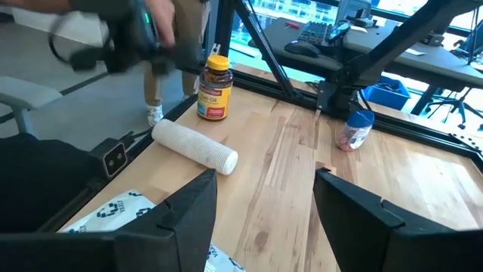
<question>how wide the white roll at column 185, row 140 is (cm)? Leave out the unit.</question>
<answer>4.7</answer>
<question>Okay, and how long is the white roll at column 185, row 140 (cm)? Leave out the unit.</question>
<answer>16.6</answer>
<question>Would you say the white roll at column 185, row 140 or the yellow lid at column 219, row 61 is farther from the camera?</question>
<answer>yellow lid</answer>
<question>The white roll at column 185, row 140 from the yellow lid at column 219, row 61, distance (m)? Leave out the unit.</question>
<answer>0.187</answer>
